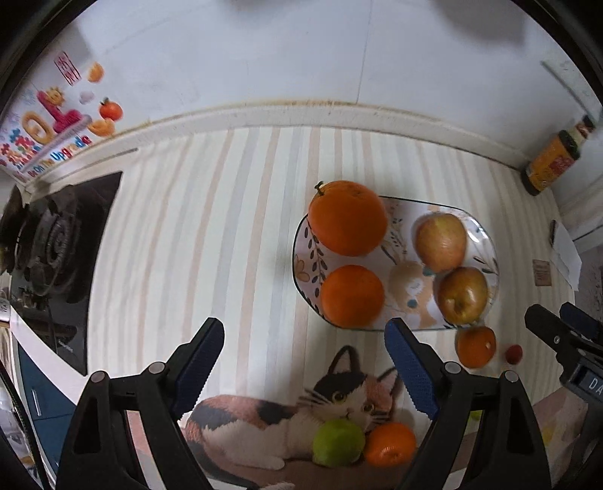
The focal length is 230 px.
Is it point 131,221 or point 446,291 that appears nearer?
point 446,291

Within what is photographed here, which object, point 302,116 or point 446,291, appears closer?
point 446,291

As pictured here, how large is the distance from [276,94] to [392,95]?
0.18m

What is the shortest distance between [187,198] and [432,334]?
1.283 feet

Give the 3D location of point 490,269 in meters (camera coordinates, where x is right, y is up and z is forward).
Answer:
(0.258, -0.018, 0.241)

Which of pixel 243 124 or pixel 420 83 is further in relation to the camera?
pixel 243 124

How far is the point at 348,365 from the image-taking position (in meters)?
0.24

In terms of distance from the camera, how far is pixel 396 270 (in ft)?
0.86

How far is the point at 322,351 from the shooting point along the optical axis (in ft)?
0.82

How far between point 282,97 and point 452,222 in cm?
29.8

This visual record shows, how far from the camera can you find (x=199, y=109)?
0.31 metres

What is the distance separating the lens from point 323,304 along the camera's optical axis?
0.21 meters

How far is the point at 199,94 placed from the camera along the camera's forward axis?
0.28 metres

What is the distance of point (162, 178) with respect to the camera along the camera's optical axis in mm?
328

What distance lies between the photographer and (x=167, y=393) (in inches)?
2.33

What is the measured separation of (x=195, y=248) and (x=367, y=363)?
264mm

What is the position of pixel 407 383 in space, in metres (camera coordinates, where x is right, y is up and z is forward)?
(0.044, -0.053, 0.079)

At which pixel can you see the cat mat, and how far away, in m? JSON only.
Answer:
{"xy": [263, 421], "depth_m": 0.225}
